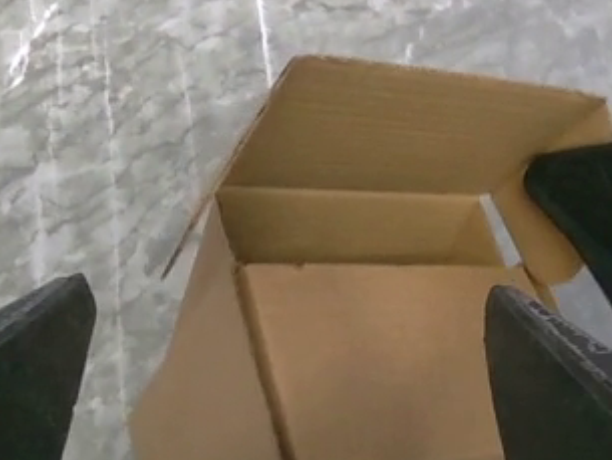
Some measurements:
distance from camera to the spot at (482, 37)? Round it.
43 cm
In this picture, how far from the camera is the spot at (552, 424)? Round it.
11 cm
Find the depth of the spot at (446, 19). Round it.
43 cm
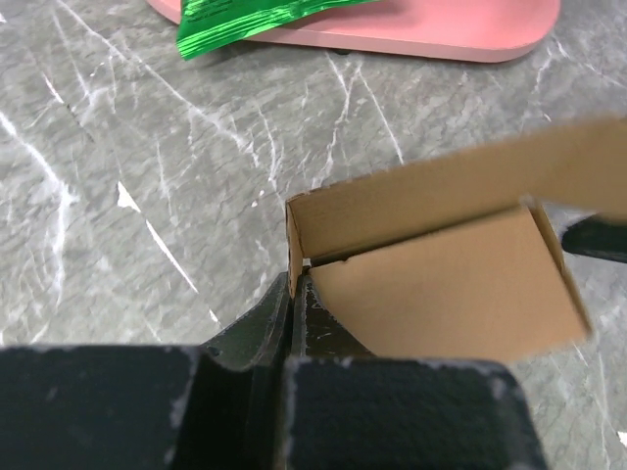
distance from camera to the spot at (390, 226)? Round it.
17 cm
In this picture, how far from the camera is the spot at (145, 106)? Round it.
30 cm
Find the depth of the spot at (429, 233). Round it.
18 cm
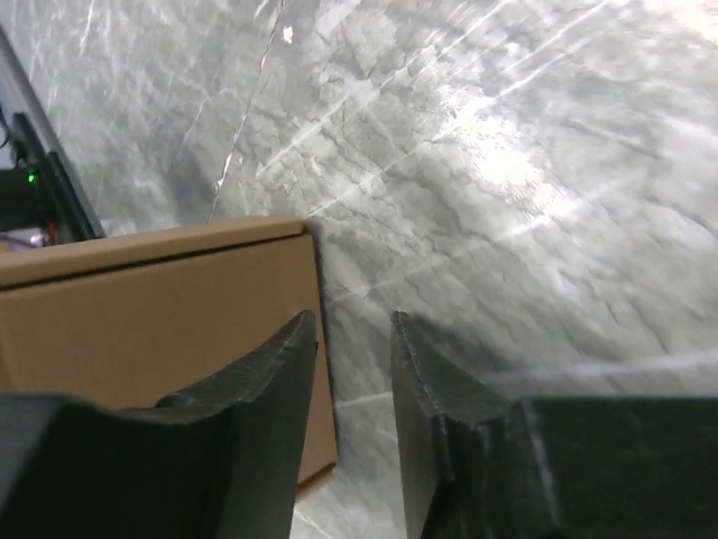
distance from camera to the spot at (360, 468)? Round it.
19 cm
In this picture, how far from the camera is the spot at (178, 382)? Round it.
14 cm
Find the depth of the spot at (137, 113). Round it.
27 cm
